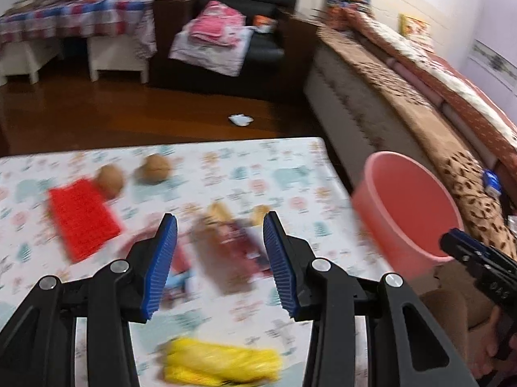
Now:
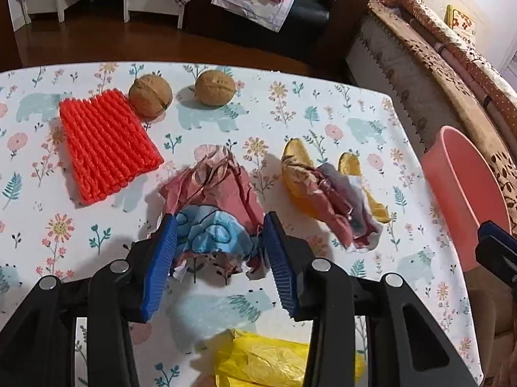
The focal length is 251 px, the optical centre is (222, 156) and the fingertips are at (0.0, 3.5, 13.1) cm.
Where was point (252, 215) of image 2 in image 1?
[182, 261]
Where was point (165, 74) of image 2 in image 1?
[121, 160]
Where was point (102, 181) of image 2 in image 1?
[86, 245]
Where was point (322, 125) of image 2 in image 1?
[247, 182]
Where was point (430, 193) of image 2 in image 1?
[356, 220]
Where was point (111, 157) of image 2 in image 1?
[90, 228]
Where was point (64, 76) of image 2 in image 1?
[47, 165]
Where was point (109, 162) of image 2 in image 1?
[89, 232]
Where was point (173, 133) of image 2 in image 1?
[129, 207]
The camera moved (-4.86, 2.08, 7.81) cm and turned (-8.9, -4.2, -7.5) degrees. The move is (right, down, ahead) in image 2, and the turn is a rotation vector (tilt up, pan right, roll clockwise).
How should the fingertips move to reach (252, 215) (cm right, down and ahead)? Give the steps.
Match in image 1: (182, 261)
Lens distortion: too large to triangulate
Depth by eye: about 13.8 cm
Right of the camera = (x - centre x) * depth / focal length = (252 - 222) * 13.8 / 251 = 1.6 cm
Down from the camera = (y - centre y) * depth / focal length = (215 - 156) * 13.8 / 251 = 3.2 cm
From the fingertips = (right, down, depth) - fingertips = (1.6, 3.2, 13.8) - (0.0, 3.5, 13.1) = (1.6, -0.3, 0.7) cm
Between the fingers? maybe
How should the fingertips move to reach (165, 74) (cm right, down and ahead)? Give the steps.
Match in image 1: (121, 160)
Lens distortion: too large to triangulate
Depth by eye: about 23.8 cm
Right of the camera: about -5.7 cm
Down from the camera: about -8.3 cm
From the fingertips = (right, down, depth) - fingertips = (-5.7, -8.3, 23.8) - (0.0, 3.5, 13.1) = (-5.7, -11.8, 10.7) cm
Between the fingers? no
